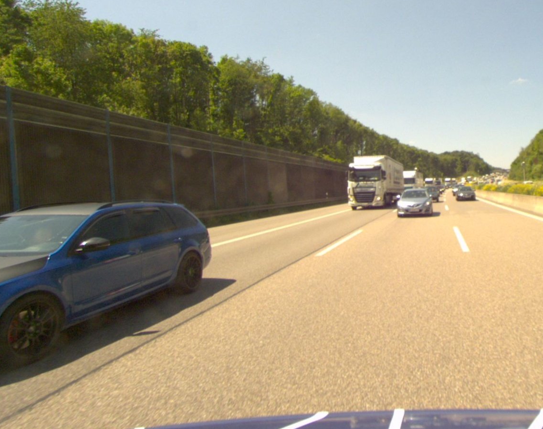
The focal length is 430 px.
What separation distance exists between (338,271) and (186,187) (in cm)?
1637

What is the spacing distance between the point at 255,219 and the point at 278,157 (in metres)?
10.9

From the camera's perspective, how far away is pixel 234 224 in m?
24.2

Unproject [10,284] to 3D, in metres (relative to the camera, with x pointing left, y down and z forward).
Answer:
(2.28, 0.63, 5.02)

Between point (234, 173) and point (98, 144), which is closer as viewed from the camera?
point (98, 144)

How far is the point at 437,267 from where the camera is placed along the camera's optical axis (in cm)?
821

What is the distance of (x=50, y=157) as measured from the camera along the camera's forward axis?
16981mm

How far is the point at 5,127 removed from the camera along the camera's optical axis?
15.7 m

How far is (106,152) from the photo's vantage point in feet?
63.4

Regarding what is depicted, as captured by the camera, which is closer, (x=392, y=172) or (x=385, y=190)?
(x=385, y=190)

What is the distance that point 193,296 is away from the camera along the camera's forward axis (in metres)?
7.40

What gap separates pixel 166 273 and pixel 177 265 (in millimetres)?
410

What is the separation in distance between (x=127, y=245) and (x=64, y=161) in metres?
12.4

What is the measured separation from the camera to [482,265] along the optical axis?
26.5 ft

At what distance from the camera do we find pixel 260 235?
55.8 feet

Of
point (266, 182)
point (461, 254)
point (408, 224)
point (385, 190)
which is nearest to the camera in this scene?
point (461, 254)

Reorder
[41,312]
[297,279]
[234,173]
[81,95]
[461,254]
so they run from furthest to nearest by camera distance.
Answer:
[81,95]
[234,173]
[461,254]
[297,279]
[41,312]

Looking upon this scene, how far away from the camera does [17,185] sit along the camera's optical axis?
52.6 ft

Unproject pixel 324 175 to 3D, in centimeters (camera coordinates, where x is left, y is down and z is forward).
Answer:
(-617, -430, 4806)

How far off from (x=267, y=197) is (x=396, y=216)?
12.6 m

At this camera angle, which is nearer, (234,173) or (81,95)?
(234,173)

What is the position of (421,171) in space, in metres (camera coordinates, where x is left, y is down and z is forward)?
(-26.46, -7.51, 72.60)

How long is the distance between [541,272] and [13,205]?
1510cm
